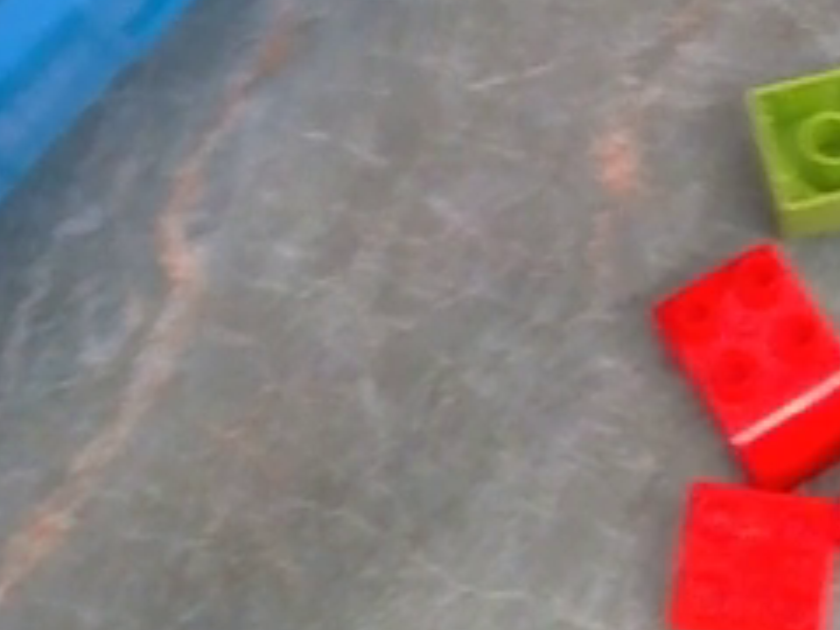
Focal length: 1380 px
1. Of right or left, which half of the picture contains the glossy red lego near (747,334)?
Right
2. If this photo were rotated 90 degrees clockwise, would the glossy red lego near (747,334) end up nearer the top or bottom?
Bottom
